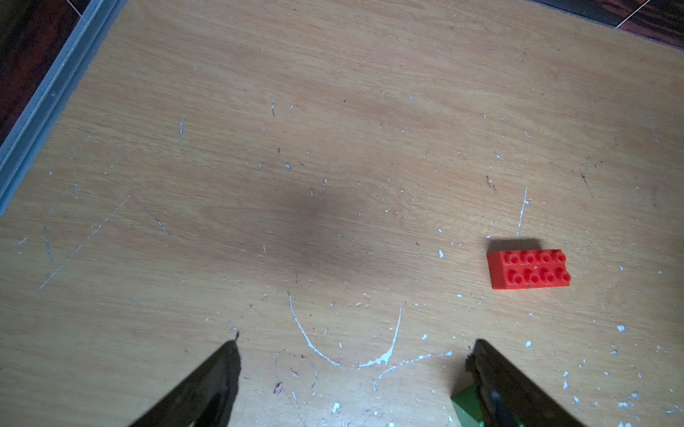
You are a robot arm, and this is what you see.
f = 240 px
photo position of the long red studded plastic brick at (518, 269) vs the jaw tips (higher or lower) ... higher
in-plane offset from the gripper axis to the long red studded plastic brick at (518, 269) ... right by 0.153 meters, then down by 0.050 meters
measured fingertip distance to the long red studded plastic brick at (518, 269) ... 0.196 meters
